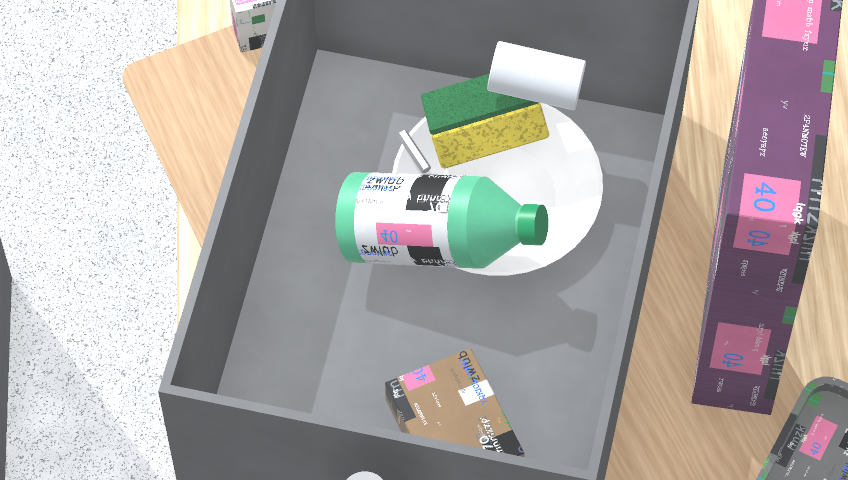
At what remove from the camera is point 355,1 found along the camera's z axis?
82.48 inches

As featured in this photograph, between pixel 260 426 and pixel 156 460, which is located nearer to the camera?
pixel 260 426

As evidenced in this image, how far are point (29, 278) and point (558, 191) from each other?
1.088 m

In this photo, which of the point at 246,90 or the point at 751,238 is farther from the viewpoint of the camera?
the point at 246,90

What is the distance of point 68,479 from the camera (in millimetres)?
2918

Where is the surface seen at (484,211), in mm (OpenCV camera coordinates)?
(44, -21, 1974)

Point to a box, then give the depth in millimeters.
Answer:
[767,202], 1773 millimeters

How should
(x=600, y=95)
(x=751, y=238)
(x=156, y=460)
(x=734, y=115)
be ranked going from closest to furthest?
(x=751, y=238)
(x=734, y=115)
(x=600, y=95)
(x=156, y=460)

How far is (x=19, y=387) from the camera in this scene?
2.972 meters

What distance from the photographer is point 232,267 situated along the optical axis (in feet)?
6.509

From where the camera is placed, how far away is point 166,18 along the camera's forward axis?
3.204 meters

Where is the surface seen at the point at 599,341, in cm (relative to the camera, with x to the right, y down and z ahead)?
(13.1, 7.6, 204.0)

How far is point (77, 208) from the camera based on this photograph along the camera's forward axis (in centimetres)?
308.0

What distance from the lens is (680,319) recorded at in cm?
205.2

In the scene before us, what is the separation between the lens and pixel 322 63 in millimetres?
2161

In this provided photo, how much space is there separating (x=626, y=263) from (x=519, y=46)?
7.40 inches

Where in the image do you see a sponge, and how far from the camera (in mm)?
(479,121), 2046 mm

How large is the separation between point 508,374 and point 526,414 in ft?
0.116

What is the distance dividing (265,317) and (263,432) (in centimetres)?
20.9
